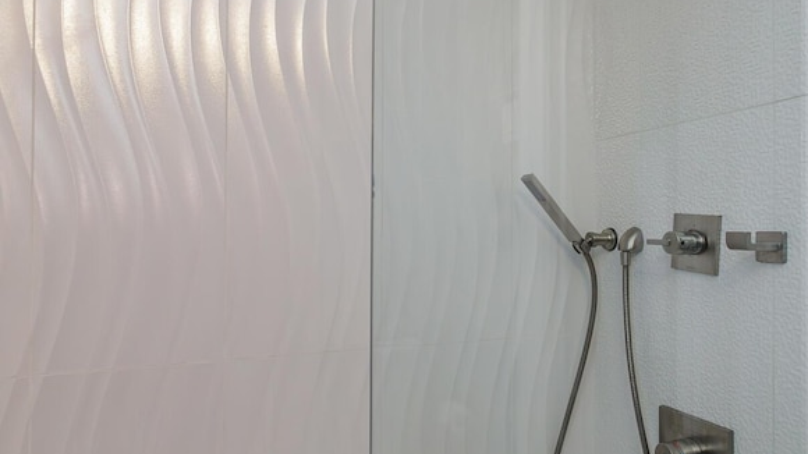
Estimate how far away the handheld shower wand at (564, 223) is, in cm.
90.8
